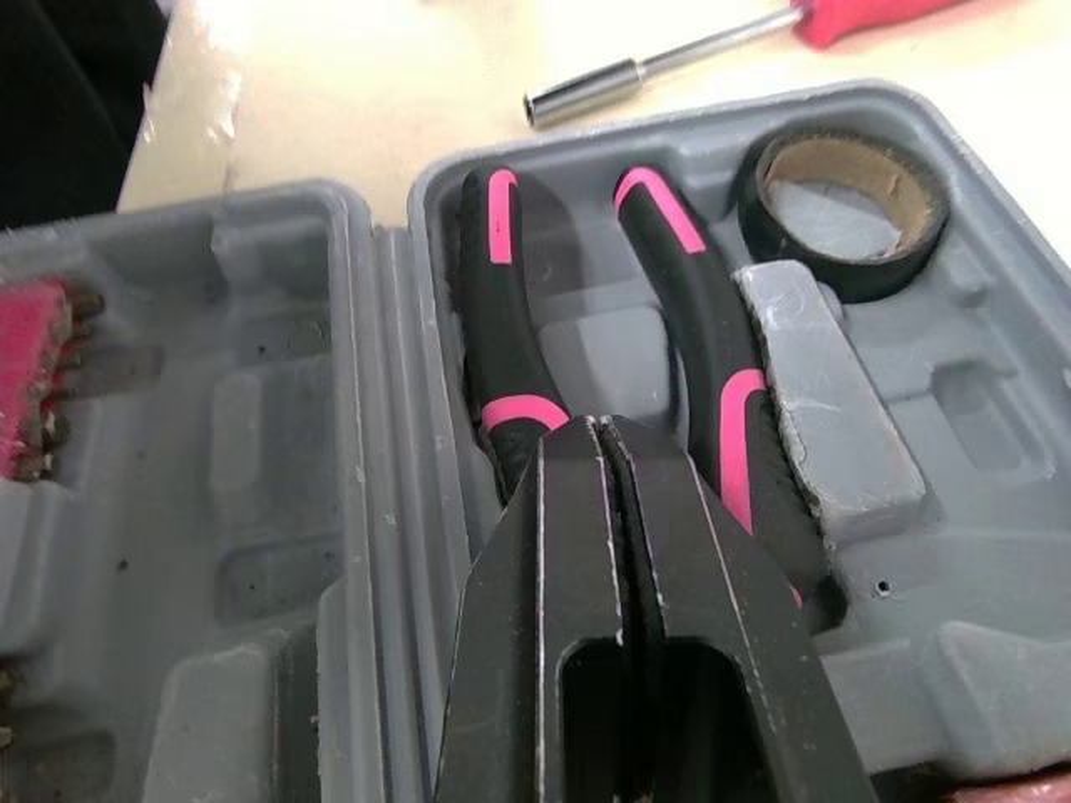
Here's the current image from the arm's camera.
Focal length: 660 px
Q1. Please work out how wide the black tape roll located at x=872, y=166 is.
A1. 3.8 centimetres

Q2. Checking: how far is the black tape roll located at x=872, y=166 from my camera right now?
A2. 13.3 centimetres

